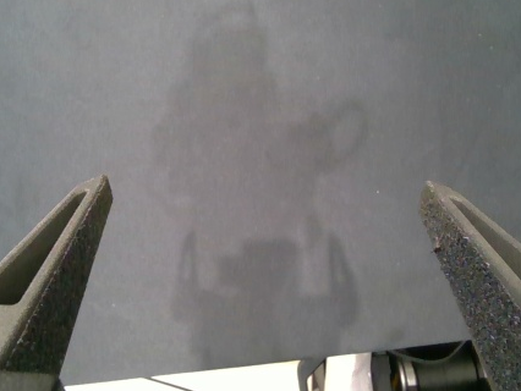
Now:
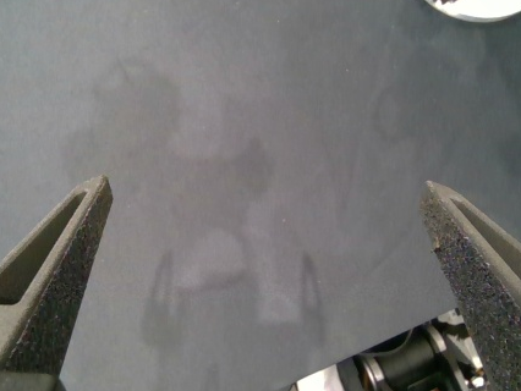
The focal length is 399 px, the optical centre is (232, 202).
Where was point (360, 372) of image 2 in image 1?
[392, 371]
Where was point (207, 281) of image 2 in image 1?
[284, 233]
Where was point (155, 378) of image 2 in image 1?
[213, 310]
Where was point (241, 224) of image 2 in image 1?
[333, 185]
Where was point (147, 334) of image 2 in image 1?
[215, 267]
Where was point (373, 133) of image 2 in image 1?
[502, 123]
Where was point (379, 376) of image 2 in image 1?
[411, 382]
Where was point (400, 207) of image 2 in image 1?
[510, 209]
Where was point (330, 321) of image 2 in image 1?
[400, 306]
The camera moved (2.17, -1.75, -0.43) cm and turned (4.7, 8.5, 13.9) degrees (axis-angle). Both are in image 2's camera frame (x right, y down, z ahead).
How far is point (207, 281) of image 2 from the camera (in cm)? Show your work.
Same point in image 1: (284, 233)
Lens distortion: small
With the camera's turn undone = (284, 233) rotated by (-4.7, -8.5, -13.9) degrees = (235, 259)
Parallax in x = 235 - 207 = 28 px
Pixels from centre = 235 - 232 = 3 px
Depth = (focal length * move right - pixels from centre * move ahead) / parallax = (399 * 2.17 - 3 * (-0.43)) / 28 = (865.83 - (-1.29)) / 28 = 867.12 / 28 = 31.0 cm
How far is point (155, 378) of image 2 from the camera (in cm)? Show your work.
Same point in image 1: (213, 310)
Lens distortion: small
With the camera's turn undone = (213, 310) rotated by (-4.7, -8.5, -13.9) degrees = (184, 356)
Parallax in x = 184 - 155 = 29 px
Pixels from centre = 184 - 232 = -48 px
Depth = (focal length * move right - pixels from centre * move ahead) / parallax = (399 * 2.17 - (-48) * (-0.43)) / 29 = (865.83 - 20.64) / 29 = 845.19 / 29 = 29.1 cm
